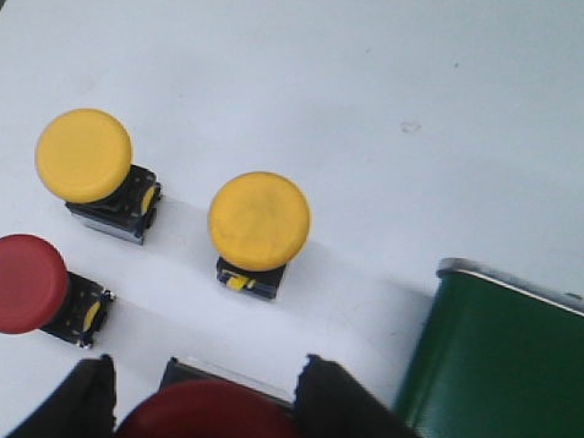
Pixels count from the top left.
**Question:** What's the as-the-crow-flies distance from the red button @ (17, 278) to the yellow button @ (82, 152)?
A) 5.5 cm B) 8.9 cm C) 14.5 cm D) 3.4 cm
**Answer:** A

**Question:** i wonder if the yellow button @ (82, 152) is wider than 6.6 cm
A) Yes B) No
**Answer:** B

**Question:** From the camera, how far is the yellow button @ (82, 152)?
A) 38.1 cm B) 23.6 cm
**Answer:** B

